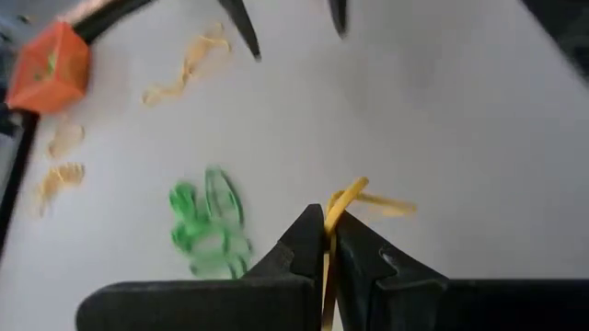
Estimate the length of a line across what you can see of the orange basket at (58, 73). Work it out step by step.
Actual size ~ 16.4 cm
Opposite edges: (42, 112), (62, 22)
Size in the image = sqrt((62 - 42)**2 + (112 - 22)**2) = 92 px
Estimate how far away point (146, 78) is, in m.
0.455
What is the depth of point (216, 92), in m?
0.378
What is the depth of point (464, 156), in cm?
23.5
